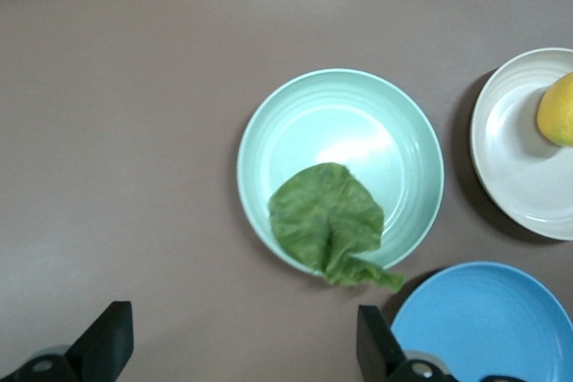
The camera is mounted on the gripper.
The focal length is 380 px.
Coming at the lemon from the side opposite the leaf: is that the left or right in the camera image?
right
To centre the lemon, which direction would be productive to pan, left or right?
right
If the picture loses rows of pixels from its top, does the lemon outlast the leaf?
no
